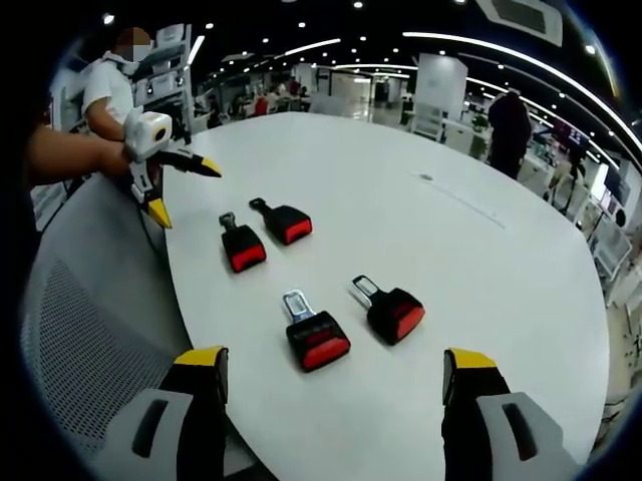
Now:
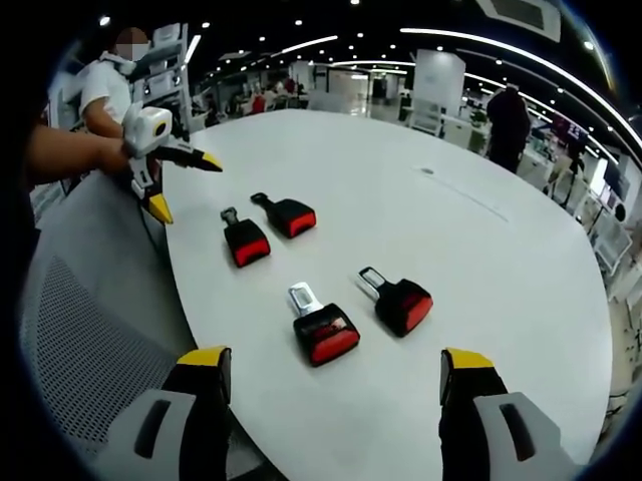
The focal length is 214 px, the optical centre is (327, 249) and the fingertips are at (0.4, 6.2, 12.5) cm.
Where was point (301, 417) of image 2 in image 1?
[293, 420]
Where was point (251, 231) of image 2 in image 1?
[247, 238]
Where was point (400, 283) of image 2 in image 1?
[393, 291]
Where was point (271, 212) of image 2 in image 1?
[268, 218]
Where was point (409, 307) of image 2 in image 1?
[400, 316]
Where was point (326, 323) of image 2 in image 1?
[318, 330]
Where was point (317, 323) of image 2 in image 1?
[309, 329]
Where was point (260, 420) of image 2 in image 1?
[258, 425]
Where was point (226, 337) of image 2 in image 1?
[222, 340]
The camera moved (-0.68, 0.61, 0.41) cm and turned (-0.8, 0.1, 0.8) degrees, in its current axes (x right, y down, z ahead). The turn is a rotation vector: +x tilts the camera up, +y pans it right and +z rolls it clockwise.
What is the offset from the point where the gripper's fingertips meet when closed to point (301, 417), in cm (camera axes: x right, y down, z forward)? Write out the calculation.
In image 1: (293, 420)
Lens distortion: too large to triangulate
Depth ≈ 14.0 cm
Right of the camera ≈ -2.2 cm
Down from the camera ≈ 14.4 cm
Offset = (right, down, depth) − fingertips = (-2.2, 14.4, 14.0) − (0.4, 6.2, 12.5) = (-2.6, 8.2, 1.5) cm
Would closing now pinch that exact spot? no
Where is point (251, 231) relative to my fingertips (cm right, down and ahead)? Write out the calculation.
In image 1: (247, 238)
Lens distortion: small
With the camera's turn undone = (247, 238) rotated by (0.8, -0.1, -0.8) degrees = (246, 236)
Disparity in x = 246 − 251 = -5 px, too small to triangulate
Depth ≈ 27.1 cm
Right of the camera ≈ -10.1 cm
Down from the camera ≈ -2.3 cm
Offset = (right, down, depth) − fingertips = (-10.1, -2.3, 27.1) − (0.4, 6.2, 12.5) = (-10.5, -8.5, 14.6) cm
Would closing now pinch that exact spot? no
